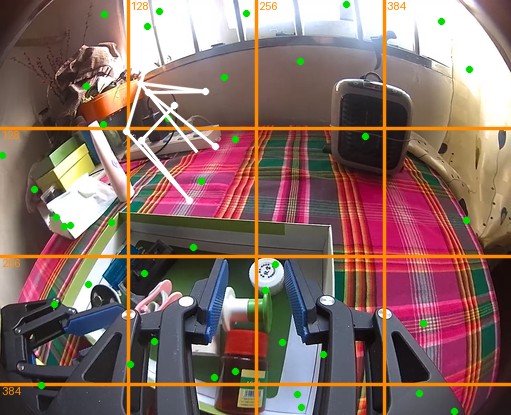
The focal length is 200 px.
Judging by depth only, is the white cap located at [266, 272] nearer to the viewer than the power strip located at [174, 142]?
yes
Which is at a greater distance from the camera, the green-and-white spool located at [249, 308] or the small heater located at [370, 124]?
small heater
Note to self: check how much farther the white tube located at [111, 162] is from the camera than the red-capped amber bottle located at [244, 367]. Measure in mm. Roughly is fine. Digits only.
150
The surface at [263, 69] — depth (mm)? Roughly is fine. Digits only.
372
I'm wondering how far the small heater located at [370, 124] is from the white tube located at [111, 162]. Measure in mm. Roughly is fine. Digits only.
374
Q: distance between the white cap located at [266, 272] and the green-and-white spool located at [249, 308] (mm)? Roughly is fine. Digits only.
33
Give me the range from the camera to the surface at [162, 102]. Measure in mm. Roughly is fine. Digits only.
507
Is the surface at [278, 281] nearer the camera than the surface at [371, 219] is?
yes
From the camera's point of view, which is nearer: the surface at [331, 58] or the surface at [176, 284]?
surface at [176, 284]
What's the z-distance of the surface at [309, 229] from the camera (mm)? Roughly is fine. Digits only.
154
